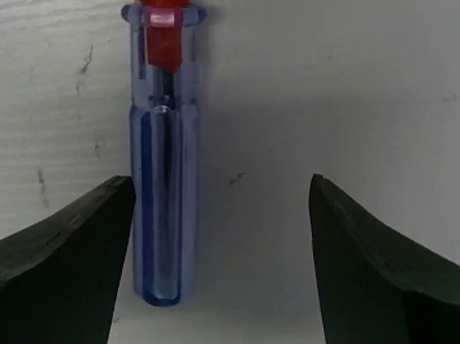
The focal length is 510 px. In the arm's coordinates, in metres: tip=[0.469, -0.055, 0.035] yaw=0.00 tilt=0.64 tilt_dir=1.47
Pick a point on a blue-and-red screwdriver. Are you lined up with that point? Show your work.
Blue-and-red screwdriver: pixel (163, 177)
Where the gripper would land if lowered vertically: (218, 169)
Offset right in the image ~ -0.017 m
Offset up in the image ~ 0.003 m
Image right, in the arm's axes = (cos(yaw), sin(yaw)) = (cos(0.00), sin(0.00)) = (1.000, 0.000)
Image up, in the arm's axes = (-sin(yaw), cos(yaw)) = (0.000, 1.000)
Move = offset right * image right + offset up * image up = -0.017 * (1.000, 0.000) + 0.003 * (0.000, 1.000) = (-0.017, 0.003) m
Target = tip + move = (0.469, -0.055) + (-0.017, 0.003) = (0.452, -0.052) m
Distance to move = sqrt((-0.017)**2 + 0.003**2) = 0.017 m
Lined up (within 0.02 m)? 0.017 < 0.02, so yes
